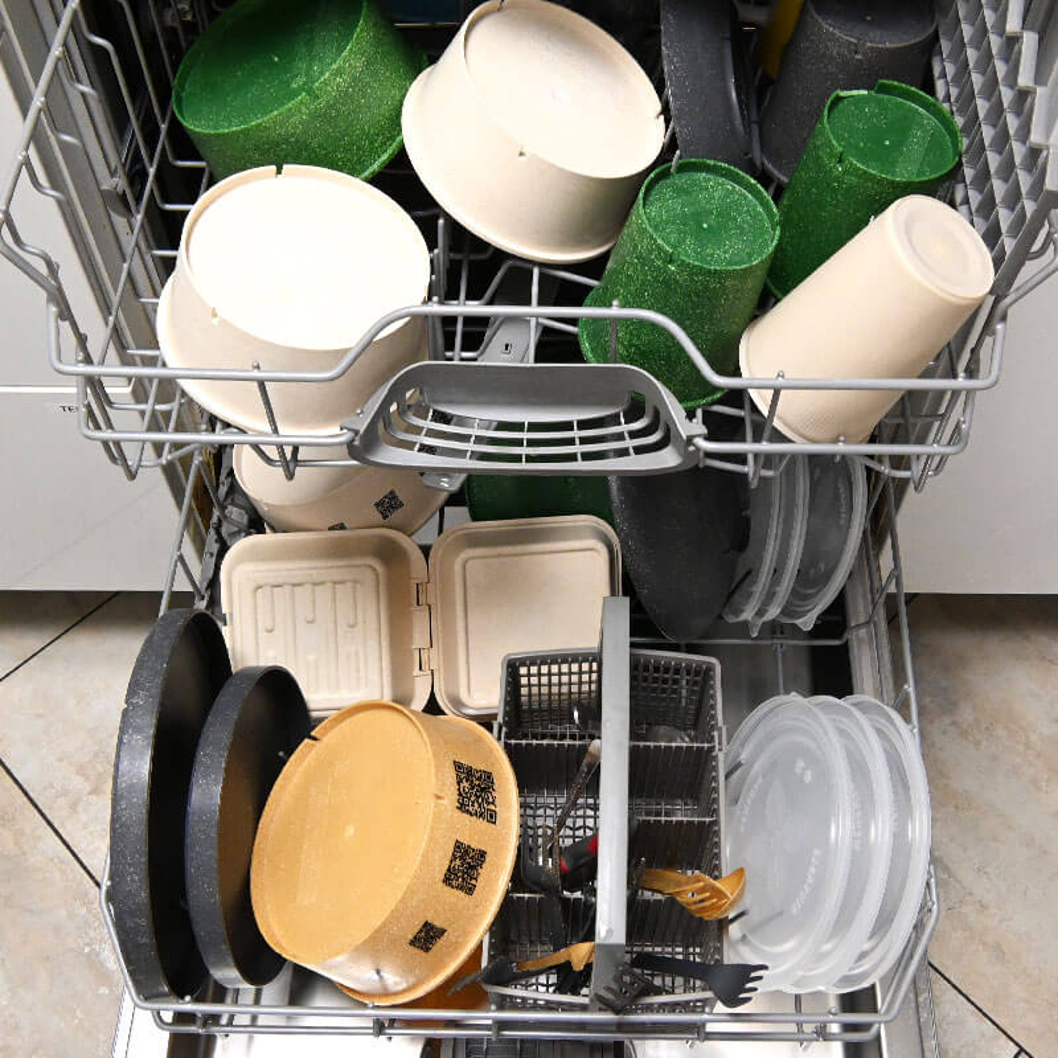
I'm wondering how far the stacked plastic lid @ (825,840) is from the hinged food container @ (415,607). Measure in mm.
377 mm
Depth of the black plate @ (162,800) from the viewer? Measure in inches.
45.3 in
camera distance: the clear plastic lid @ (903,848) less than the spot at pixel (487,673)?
Yes
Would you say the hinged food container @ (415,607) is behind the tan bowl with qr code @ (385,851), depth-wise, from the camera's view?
Yes
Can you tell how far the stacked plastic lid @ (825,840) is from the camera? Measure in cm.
114.2 cm
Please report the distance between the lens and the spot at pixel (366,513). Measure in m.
1.371 m
